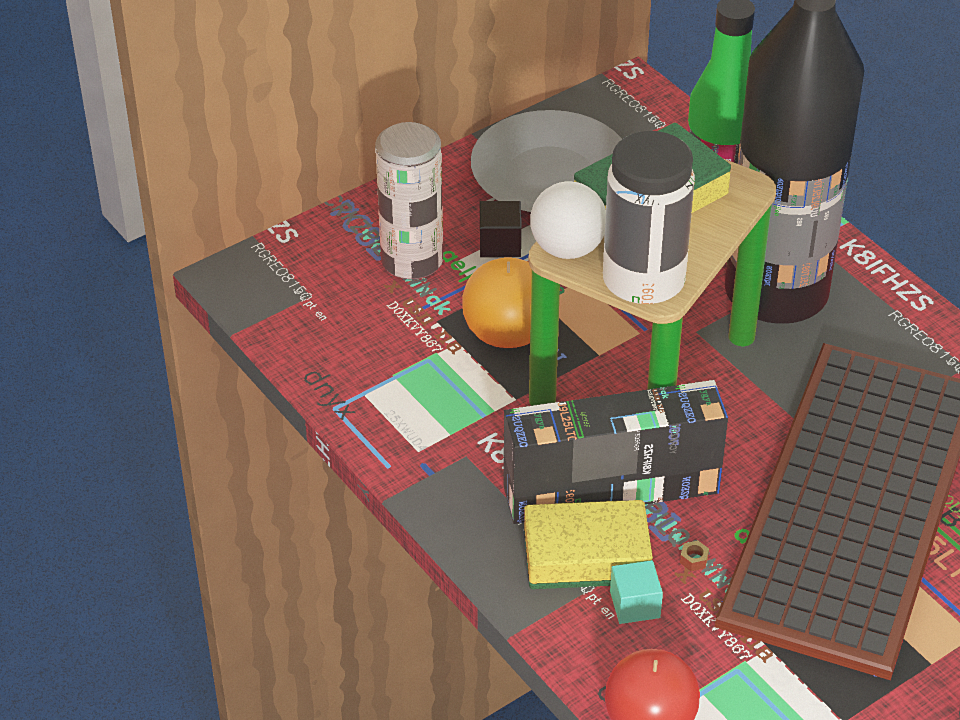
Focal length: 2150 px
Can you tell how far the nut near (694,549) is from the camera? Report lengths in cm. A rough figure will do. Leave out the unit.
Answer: 160
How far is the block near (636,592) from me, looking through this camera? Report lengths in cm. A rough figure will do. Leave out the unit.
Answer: 154
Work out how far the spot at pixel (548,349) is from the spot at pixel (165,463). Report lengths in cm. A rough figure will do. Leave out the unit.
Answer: 134
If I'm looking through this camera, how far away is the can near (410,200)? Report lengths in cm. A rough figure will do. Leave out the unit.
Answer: 175
